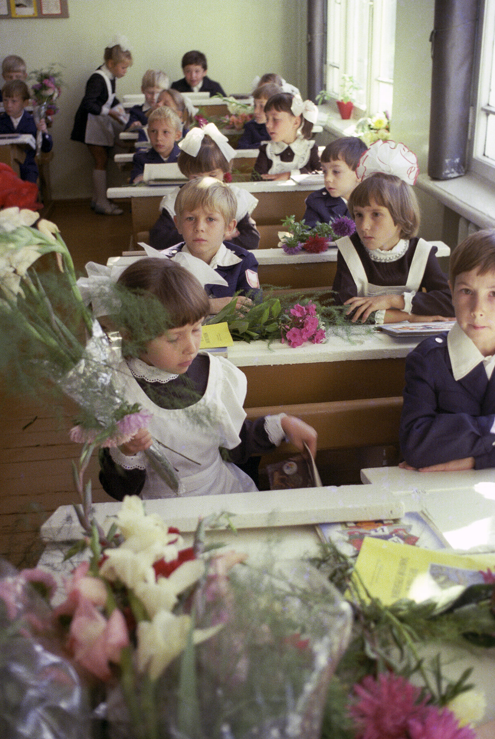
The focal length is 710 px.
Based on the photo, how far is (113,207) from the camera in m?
7.61

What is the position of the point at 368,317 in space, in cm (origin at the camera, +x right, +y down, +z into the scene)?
(38, -16, 220)

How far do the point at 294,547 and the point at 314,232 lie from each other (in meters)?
1.99

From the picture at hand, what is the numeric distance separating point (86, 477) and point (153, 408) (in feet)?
3.57

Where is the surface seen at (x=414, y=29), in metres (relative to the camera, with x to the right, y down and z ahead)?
(0.93, -1.90, 3.91)

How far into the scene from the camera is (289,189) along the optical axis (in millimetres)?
3898

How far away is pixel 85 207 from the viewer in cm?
795

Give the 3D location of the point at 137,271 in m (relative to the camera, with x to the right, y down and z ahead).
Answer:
(-0.22, -0.20, 1.43)

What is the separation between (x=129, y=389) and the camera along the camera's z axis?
141 cm

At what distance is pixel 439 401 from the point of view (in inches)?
64.8

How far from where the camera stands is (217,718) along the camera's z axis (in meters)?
0.52

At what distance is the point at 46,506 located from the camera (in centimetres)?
246

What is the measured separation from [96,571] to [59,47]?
27.1ft

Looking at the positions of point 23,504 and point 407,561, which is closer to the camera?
point 407,561

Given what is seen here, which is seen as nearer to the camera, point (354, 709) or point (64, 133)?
point (354, 709)

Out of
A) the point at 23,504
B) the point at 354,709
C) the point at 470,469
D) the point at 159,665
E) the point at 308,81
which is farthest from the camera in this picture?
the point at 308,81

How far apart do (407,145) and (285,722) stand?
4122 millimetres

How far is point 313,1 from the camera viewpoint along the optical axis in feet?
24.3

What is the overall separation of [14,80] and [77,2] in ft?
5.55

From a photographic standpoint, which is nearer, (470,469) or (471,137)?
(470,469)

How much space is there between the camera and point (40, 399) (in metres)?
0.93

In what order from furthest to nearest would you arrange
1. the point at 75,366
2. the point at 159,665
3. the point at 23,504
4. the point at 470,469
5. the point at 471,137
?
the point at 471,137
the point at 23,504
the point at 470,469
the point at 75,366
the point at 159,665

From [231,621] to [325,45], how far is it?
25.9 ft
